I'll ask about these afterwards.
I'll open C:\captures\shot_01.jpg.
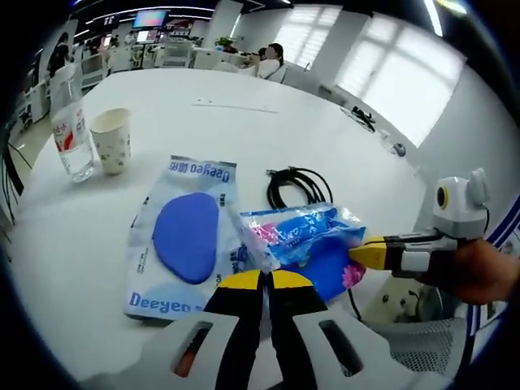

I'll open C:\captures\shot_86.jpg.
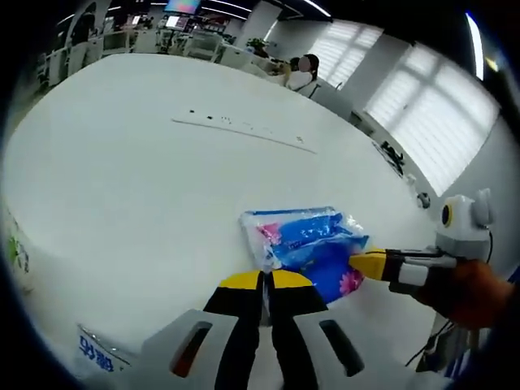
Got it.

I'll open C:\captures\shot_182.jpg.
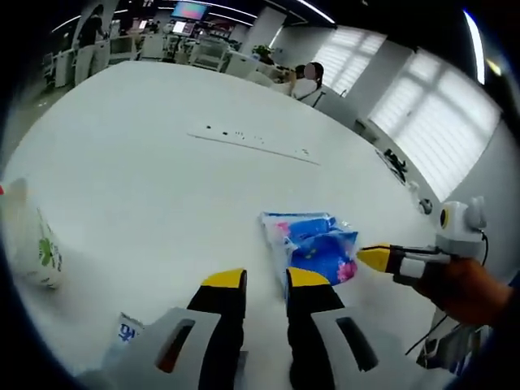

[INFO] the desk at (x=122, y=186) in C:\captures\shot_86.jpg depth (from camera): 121 millimeters
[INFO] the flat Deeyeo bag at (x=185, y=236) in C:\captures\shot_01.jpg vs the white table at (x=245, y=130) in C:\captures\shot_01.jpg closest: the flat Deeyeo bag
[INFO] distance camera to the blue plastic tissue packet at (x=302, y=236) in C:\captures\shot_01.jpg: 152 millimeters
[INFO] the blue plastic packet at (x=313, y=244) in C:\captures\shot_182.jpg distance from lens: 186 millimeters
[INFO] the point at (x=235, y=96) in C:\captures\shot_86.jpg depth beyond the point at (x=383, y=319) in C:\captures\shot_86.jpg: 216 millimeters
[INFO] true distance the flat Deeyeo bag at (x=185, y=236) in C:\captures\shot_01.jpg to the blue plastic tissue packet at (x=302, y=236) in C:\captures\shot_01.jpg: 122 millimeters
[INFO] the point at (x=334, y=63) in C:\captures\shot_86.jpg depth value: 2593 millimeters
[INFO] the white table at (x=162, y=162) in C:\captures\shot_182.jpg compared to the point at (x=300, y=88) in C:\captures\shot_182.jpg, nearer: the white table at (x=162, y=162) in C:\captures\shot_182.jpg
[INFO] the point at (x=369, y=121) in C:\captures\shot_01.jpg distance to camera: 1354 millimeters
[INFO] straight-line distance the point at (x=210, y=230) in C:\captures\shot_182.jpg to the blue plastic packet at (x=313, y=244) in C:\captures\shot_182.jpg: 115 millimeters
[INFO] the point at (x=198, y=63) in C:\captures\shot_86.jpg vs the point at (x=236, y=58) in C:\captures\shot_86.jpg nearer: the point at (x=198, y=63) in C:\captures\shot_86.jpg
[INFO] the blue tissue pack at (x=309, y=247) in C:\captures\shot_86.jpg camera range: 137 millimeters
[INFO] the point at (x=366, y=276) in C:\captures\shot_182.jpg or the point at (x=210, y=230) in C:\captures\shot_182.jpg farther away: the point at (x=366, y=276) in C:\captures\shot_182.jpg
